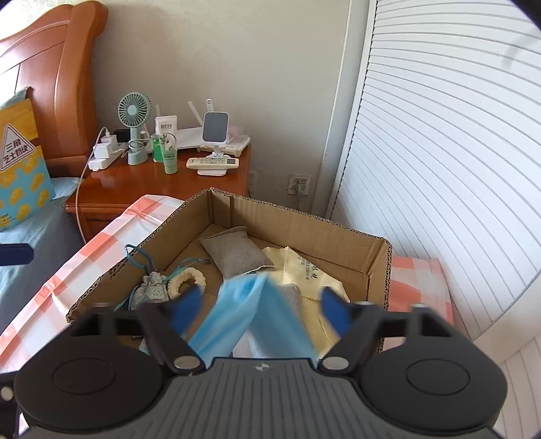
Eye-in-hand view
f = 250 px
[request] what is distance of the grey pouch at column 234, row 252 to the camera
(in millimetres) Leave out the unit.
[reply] 309
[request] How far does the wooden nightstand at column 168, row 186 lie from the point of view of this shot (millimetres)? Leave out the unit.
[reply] 574
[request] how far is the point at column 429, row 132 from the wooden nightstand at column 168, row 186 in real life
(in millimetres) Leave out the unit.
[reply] 584
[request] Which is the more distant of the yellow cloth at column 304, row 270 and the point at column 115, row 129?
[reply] point at column 115, row 129
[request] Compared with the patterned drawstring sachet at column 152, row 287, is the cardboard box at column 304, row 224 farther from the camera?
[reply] yes
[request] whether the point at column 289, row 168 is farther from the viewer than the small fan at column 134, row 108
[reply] yes
